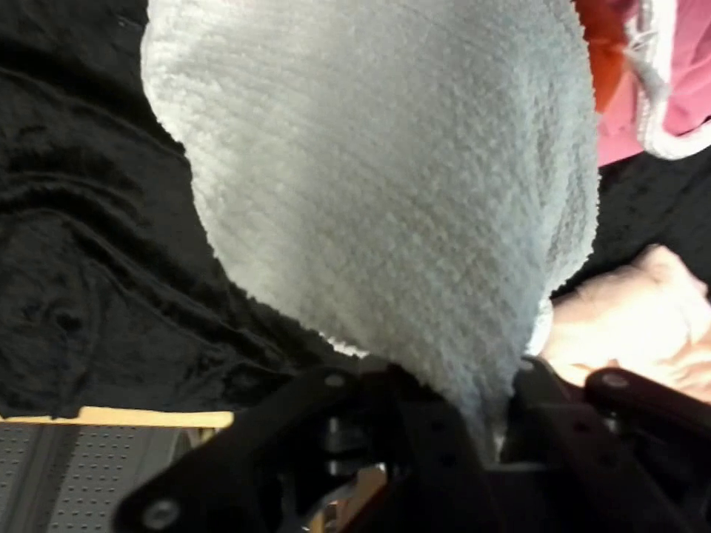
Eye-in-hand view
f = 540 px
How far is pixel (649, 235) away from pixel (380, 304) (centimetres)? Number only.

35.3

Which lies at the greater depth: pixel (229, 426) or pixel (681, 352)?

pixel (681, 352)

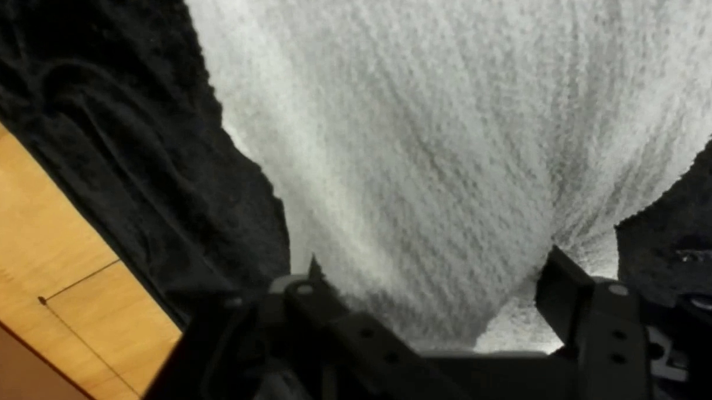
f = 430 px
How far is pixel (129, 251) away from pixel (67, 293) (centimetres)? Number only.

6.4

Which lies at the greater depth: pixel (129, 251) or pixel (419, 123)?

pixel (129, 251)

